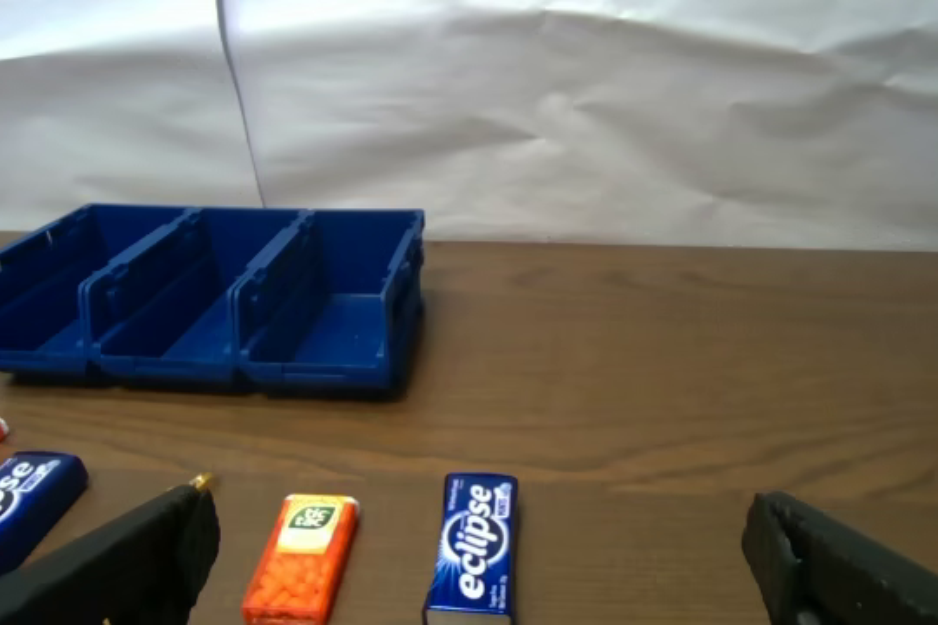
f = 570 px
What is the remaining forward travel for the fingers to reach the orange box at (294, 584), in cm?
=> 9 centimeters
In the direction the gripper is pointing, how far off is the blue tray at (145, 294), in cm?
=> 29 centimeters
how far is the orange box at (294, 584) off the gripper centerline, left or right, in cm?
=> 9 centimeters to the left
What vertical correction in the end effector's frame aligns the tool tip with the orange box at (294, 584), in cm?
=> 15 centimeters down
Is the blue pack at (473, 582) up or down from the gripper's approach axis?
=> down
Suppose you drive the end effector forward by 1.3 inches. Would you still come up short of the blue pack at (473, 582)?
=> yes
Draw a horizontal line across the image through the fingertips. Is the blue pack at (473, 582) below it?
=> yes
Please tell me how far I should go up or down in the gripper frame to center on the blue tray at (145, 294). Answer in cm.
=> 10 centimeters down
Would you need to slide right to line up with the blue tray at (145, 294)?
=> no
